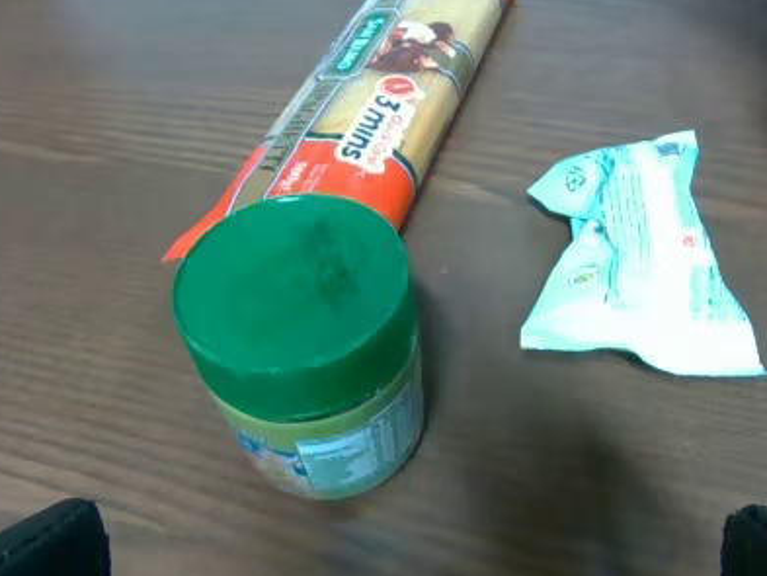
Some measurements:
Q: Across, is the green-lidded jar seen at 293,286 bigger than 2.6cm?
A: yes
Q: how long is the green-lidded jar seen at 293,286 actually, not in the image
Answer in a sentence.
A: It measures roughly 9.5cm.
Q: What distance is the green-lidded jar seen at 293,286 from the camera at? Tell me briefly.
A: Depth: 17.1cm.
